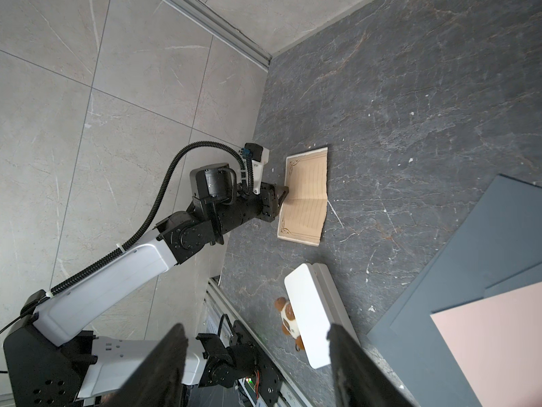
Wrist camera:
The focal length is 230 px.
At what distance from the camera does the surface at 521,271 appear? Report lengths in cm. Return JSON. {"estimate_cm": 24.6}
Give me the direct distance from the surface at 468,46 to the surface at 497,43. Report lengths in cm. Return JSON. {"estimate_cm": 3.0}
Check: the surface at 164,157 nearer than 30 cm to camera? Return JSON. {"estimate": false}
